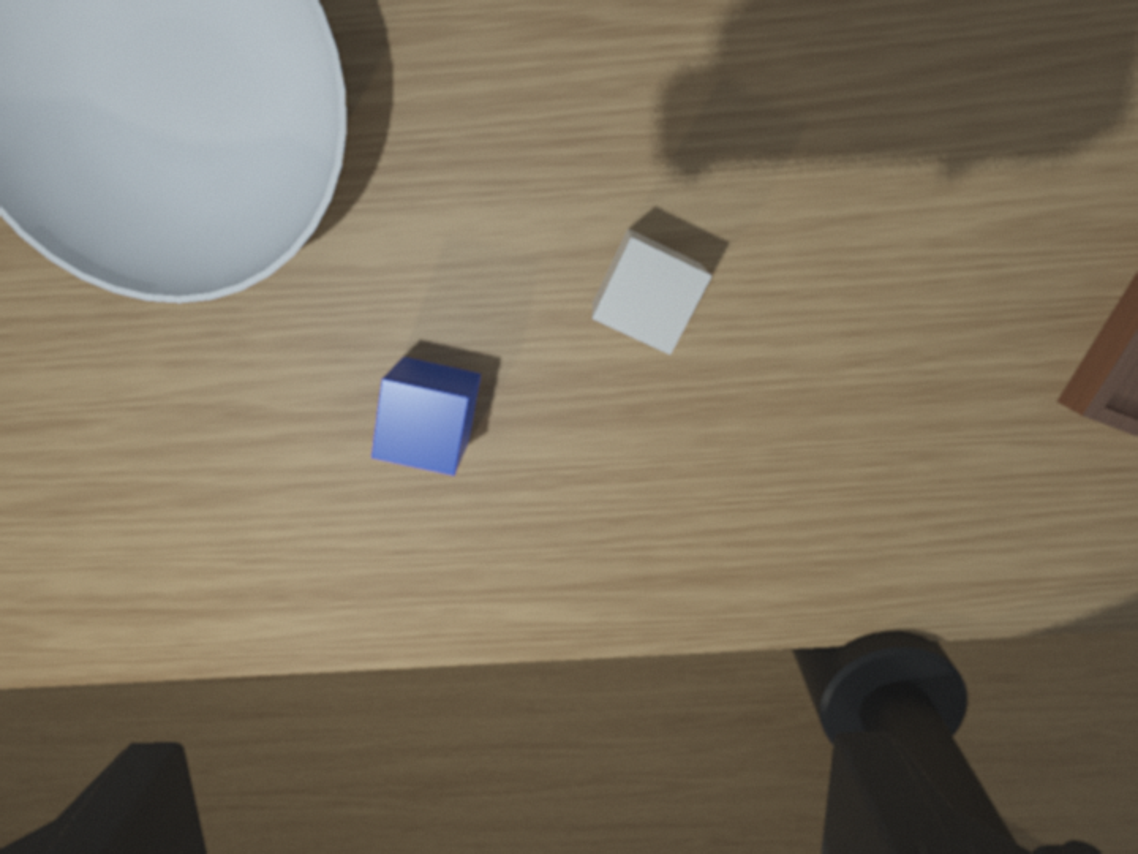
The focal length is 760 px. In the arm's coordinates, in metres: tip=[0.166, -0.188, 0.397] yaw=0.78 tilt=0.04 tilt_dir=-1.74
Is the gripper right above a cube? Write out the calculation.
Cube: pixel (650, 291)
Spot straight below the gripper: (573, 328)
Offset right in the image ≈ 0.039 m
Offset up in the image ≈ 0.027 m
Image right, in the arm's axes = (cos(yaw), sin(yaw)) = (cos(0.78), sin(0.78)) = (0.711, 0.703)
Image up, in the arm's axes = (-sin(yaw), cos(yaw)) = (-0.703, 0.711)
Move = offset right × image right + offset up × image up = 0.039 × (0.711, 0.703) + 0.027 × (-0.703, 0.711) = (0.009, 0.047) m
New position = tip + move = (0.166, -0.188) + (0.009, 0.047) = (0.175, -0.141) m
Length of the move = √(0.009² + 0.047²) = 0.048 m
Lined up (within 0.02 m)? 0.048 ≥ 0.02, so no
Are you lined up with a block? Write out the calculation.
Block: pixel (425, 415)
Spot straight below the gripper: (573, 328)
Offset right in the image ≈ -0.074 m
Offset up in the image ≈ -0.034 m
Image right, in the arm's axes = (cos(yaw), sin(yaw)) = (cos(0.78), sin(0.78)) = (0.711, 0.703)
Image up, in the arm's axes = (-sin(yaw), cos(yaw)) = (-0.703, 0.711)
Move = offset right × image right + offset up × image up = -0.074 × (0.711, 0.703) + (-0.034) × (-0.703, 0.711) = (-0.029, -0.076) m
New position = tip + move = (0.166, -0.188) + (-0.029, -0.076) = (0.137, -0.264) m
Length of the move = √((-0.029)² + (-0.076)²) = 0.081 m
Lined up (within 0.02 m)? 0.081 ≥ 0.02, so no
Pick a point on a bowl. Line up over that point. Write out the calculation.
Bowl: pixel (168, 138)
Spot straight below the gripper: (573, 328)
Offset right in the image ≈ -0.202 m
Offset up in the image ≈ 0.101 m
Image right, in the arm's axes = (cos(yaw), sin(yaw)) = (cos(0.78), sin(0.78)) = (0.711, 0.703)
Image up, in the arm's axes = (-sin(yaw), cos(yaw)) = (-0.703, 0.711)
Move = offset right × image right + offset up × image up = -0.202 × (0.711, 0.703) + 0.101 × (-0.703, 0.711) = (-0.215, -0.070) m
New position = tip + move = (0.166, -0.188) + (-0.215, -0.070) = (-0.049, -0.258) m
Length of the move = √((-0.215)² + (-0.070)²) = 0.226 m
Lined up already (within 0.02 m)? 0.226 ≥ 0.02, so no
